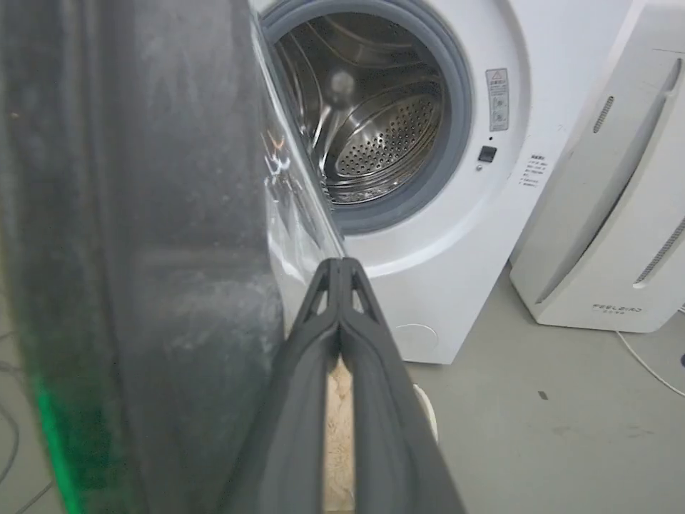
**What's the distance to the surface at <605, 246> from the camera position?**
76.0 cm

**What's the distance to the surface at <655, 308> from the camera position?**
89.0 cm

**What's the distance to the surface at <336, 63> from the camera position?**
74.9 cm

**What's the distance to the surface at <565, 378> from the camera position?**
81.0 cm

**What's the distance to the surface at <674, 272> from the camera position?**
80.3 cm

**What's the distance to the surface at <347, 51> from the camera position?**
71.6 cm

